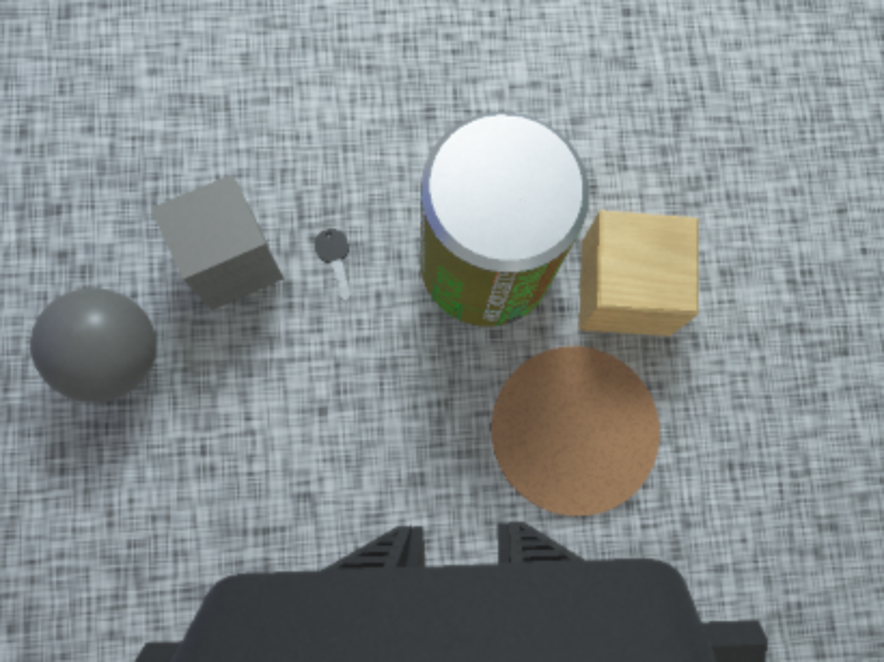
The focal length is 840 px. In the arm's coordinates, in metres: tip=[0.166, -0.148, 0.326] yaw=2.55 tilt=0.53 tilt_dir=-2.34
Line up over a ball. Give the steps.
Ball: at (93, 346)
Where the gripper would land: (434, 533)
Error right in the image ≈ -0.157 m
Error up in the image ≈ 0.092 m
Image right, in the arm's axes = (cos(yaw), sin(yaw)) = (cos(2.55), sin(2.55)) = (-0.830, 0.558)
Image up, in the arm's axes = (-sin(yaw), cos(yaw)) = (-0.558, -0.830)
Move = error right × image right + error up × image up = -0.157 × (-0.830, 0.558) + 0.092 × (-0.558, -0.830) = (0.079, -0.164) m
Target = tip + move = (0.166, -0.148) + (0.079, -0.164) = (0.245, -0.312) m
Distance to move = √(0.079² + (-0.164)²) = 0.182 m
Lined up to begin with (within 0.02 m)? 0.182 ≥ 0.02, so no
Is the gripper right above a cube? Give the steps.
Cube: at (639, 272)
Where the gripper would land: (434, 533)
Error right in the image ≈ 0.105 m
Error up in the image ≈ 0.126 m
Image right, in the arm's axes = (cos(yaw), sin(yaw)) = (cos(2.55), sin(2.55)) = (-0.830, 0.558)
Image up, in the arm's axes = (-sin(yaw), cos(yaw)) = (-0.558, -0.830)
Move = error right × image right + error up × image up = 0.105 × (-0.830, 0.558) + 0.126 × (-0.558, -0.830) = (-0.157, -0.046) m
Target = tip + move = (0.166, -0.148) + (-0.157, -0.046) = (0.009, -0.194) m
Distance to move = √((-0.157)² + (-0.046)²) = 0.164 m
Lined up (within 0.02 m)? 0.164 ≥ 0.02, so no
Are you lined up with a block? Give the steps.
Block: at (216, 242)
Where the gripper would land: (434, 533)
Error right in the image ≈ -0.101 m
Error up in the image ≈ 0.141 m
Image right, in the arm's axes = (cos(yaw), sin(yaw)) = (cos(2.55), sin(2.55)) = (-0.830, 0.558)
Image up, in the arm's axes = (-sin(yaw), cos(yaw)) = (-0.558, -0.830)
Move = error right × image right + error up × image up = -0.101 × (-0.830, 0.558) + 0.141 × (-0.558, -0.830) = (0.005, -0.173) m
Target = tip + move = (0.166, -0.148) + (0.005, -0.173) = (0.171, -0.321) m
Distance to move = √(0.005² + (-0.173)²) = 0.173 m
Lined up (within 0.02 m)? 0.173 ≥ 0.02, so no
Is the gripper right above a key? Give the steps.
Key: at (335, 255)
Where the gripper would land: (434, 533)
Error right in the image ≈ -0.050 m
Error up in the image ≈ 0.152 m
Image right, in the arm's axes = (cos(yaw), sin(yaw)) = (cos(2.55), sin(2.55)) = (-0.830, 0.558)
Image up, in the arm's axes = (-sin(yaw), cos(yaw)) = (-0.558, -0.830)
Move = error right × image right + error up × image up = -0.050 × (-0.830, 0.558) + 0.152 × (-0.558, -0.830) = (-0.043, -0.154) m
Target = tip + move = (0.166, -0.148) + (-0.043, -0.154) = (0.123, -0.302) m
Distance to move = √((-0.043)² + (-0.154)²) = 0.160 m
Lined up (within 0.02 m)? 0.160 ≥ 0.02, so no
